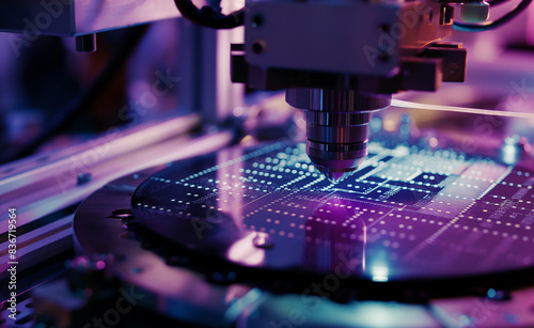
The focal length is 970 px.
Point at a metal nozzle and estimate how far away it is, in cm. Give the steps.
Location: (336, 126)
Opposite edges: (330, 89), (343, 178)
Size in pixels = sqrt((343 - 330)^2 + (178 - 89)^2) = 90 px
True size: about 5.2 cm
Depth = focal length * true size / size in pixels = 970 * 5.2 / 90 = 56.0 cm
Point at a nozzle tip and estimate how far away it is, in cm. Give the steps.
Location: (336, 174)
Opposite edges: (319, 170), (351, 174)
Size in pixels = sqrt((351 - 319)^2 + (174 - 170)^2) = 32 px
True size: about 1.9 cm
Depth = focal length * true size / size in pixels = 970 * 1.9 / 32 = 57.6 cm
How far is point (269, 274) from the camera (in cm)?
48.8
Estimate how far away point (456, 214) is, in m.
0.560
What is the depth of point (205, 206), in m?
0.567
